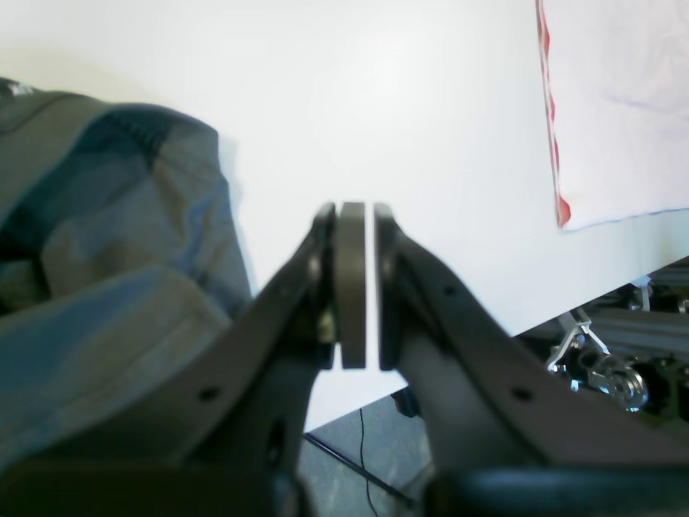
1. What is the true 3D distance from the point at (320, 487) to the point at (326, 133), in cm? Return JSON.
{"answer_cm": 105.7}
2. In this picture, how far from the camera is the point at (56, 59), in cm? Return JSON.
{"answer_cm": 18.0}
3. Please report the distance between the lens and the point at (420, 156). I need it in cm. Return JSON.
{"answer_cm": 28.1}
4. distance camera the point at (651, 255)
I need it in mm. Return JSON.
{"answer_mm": 447}
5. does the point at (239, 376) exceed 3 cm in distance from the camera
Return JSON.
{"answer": true}
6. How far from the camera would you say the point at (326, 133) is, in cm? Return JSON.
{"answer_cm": 24.6}
